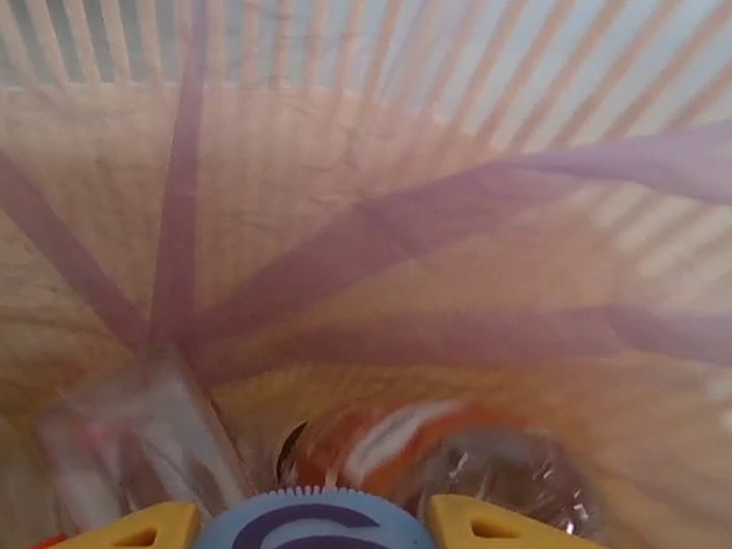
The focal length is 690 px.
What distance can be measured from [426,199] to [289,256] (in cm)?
4.4

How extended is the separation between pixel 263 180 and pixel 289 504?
85mm

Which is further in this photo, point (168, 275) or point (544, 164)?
point (168, 275)

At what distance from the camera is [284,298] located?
0.188m

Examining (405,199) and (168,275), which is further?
(168,275)

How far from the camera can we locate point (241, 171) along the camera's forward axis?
0.148 m

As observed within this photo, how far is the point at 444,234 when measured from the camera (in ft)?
0.499

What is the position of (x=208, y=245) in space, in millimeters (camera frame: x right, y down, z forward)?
(-40, -7, 171)

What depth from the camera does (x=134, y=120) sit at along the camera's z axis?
13.0cm

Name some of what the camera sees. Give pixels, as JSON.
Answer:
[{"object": "red-and-white label", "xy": [382, 444]}, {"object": "lined bin", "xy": [488, 92]}]

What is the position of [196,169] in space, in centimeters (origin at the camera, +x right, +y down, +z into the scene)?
(-3.7, -2.3, 14.6)

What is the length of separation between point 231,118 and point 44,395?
11.4 cm

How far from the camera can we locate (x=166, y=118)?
0.132 metres

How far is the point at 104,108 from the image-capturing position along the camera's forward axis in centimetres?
12.6

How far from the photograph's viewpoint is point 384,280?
17.1 centimetres

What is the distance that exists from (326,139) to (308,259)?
0.041m

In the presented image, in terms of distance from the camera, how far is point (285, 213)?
16.0 centimetres

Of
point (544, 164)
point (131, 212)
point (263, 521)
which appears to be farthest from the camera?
point (131, 212)
